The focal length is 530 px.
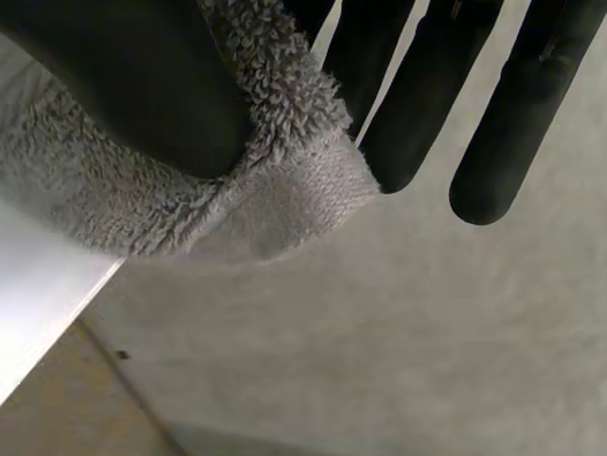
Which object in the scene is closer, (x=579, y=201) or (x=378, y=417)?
(x=579, y=201)

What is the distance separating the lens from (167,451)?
129.6cm

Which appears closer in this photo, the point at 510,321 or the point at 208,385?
the point at 510,321

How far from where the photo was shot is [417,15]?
604 millimetres

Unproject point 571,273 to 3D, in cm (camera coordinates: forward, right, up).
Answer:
(74.0, 37.8, -6.4)

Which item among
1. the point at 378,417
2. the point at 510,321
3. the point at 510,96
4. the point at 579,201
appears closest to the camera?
the point at 510,96

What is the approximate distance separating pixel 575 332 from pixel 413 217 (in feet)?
1.019

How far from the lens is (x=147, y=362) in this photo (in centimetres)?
114.1

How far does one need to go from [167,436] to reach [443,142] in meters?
1.001

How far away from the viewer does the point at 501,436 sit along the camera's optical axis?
97.2 centimetres

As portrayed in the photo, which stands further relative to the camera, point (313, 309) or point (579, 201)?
point (313, 309)

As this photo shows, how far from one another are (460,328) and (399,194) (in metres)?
0.263

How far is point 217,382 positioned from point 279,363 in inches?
6.69

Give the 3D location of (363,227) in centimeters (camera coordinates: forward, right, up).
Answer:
(78.9, 8.9, 0.1)

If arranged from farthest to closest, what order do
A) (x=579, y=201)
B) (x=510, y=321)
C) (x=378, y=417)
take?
(x=378, y=417) > (x=510, y=321) > (x=579, y=201)

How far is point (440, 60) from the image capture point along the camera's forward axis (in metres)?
0.133

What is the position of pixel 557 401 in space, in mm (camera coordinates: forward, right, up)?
(886, 426, -291)

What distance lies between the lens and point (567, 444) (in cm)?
93.9

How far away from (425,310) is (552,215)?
9.96 inches

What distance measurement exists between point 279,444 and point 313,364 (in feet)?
0.973

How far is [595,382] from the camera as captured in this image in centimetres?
84.1

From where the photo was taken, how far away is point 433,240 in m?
0.771

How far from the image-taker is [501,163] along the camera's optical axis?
119 mm
